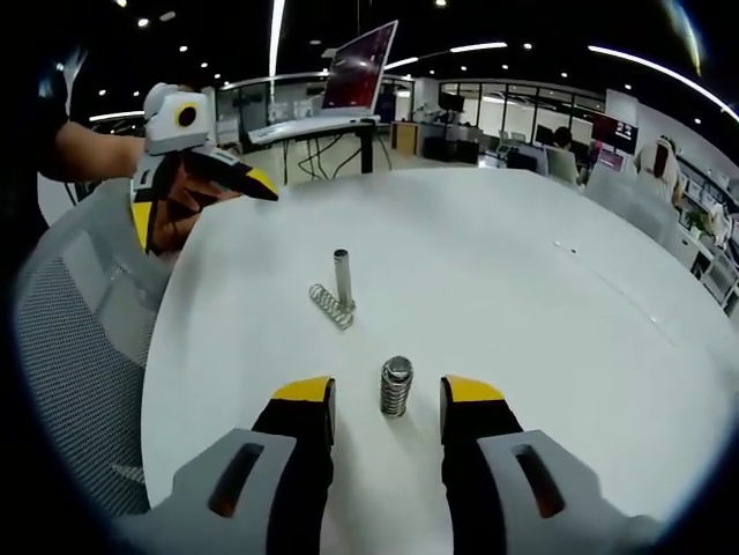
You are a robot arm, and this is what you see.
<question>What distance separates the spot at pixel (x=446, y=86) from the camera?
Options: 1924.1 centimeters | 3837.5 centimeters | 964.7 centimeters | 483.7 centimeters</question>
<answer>483.7 centimeters</answer>
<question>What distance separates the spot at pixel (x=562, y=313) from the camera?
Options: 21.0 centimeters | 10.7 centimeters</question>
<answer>21.0 centimeters</answer>
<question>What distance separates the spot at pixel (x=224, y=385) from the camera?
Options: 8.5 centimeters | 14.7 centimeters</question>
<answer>14.7 centimeters</answer>
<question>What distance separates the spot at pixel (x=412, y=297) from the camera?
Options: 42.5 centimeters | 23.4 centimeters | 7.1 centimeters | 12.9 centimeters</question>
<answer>23.4 centimeters</answer>
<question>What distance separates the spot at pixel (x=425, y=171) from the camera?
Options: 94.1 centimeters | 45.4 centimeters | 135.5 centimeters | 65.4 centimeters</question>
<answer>65.4 centimeters</answer>
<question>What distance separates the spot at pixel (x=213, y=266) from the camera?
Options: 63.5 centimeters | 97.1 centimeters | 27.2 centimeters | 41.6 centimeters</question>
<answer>27.2 centimeters</answer>
